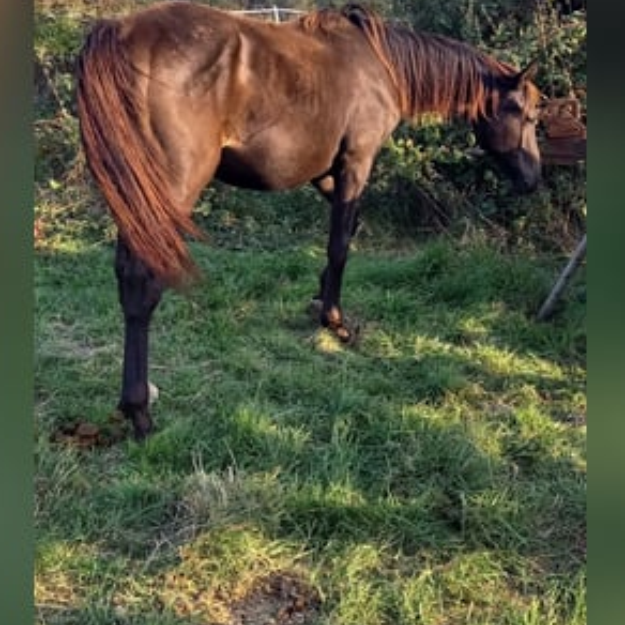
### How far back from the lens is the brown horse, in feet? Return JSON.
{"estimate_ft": 15.6}

